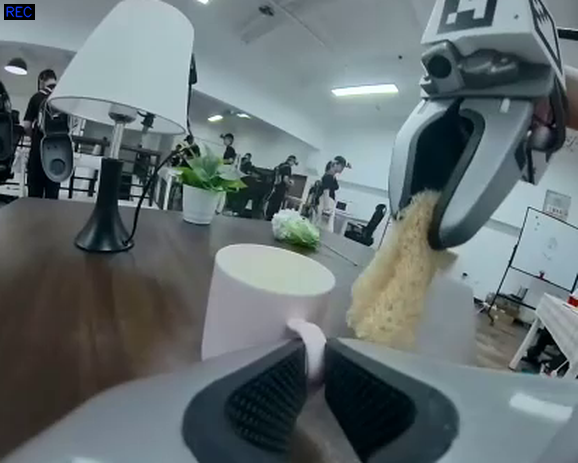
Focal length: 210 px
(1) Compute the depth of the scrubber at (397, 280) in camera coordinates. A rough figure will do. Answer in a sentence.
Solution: From where the picture was taken, the scrubber at (397, 280) is about 4 in away.
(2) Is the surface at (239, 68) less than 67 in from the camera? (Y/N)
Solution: N.
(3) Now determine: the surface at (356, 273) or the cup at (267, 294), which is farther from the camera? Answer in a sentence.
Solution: Of the surface at (356, 273) and the cup at (267, 294), the one sitting further away is the surface at (356, 273).
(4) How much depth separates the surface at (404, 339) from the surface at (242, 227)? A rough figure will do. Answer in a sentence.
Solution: The extra depth of the surface at (242, 227) over the surface at (404, 339) is 22 in.
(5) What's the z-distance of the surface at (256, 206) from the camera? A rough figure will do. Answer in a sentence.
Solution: Looking through the camera, the surface at (256, 206) is about 133 in away.
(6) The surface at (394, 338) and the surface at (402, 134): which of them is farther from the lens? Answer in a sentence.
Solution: Looking at the surface at (394, 338) and the surface at (402, 134), the one further back is the surface at (402, 134).
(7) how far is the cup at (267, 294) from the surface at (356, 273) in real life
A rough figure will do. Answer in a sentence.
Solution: In the real scene, the surface at (356, 273) and the cup at (267, 294) are separated by 16 in, point to point.
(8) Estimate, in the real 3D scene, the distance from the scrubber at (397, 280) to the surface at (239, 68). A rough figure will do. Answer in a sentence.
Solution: The real-world distance between the scrubber at (397, 280) and the surface at (239, 68) is approximately 168 in.
